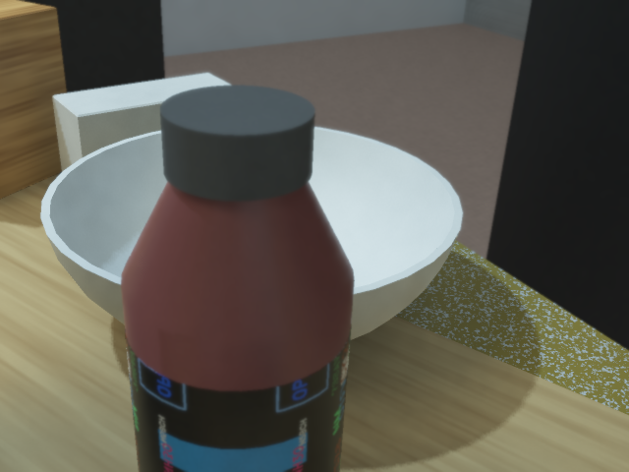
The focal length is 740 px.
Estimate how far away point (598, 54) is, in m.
0.599
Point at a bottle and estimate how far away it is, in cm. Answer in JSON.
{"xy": [238, 294], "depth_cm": 13.9}
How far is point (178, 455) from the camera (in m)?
0.156
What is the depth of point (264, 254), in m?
0.140
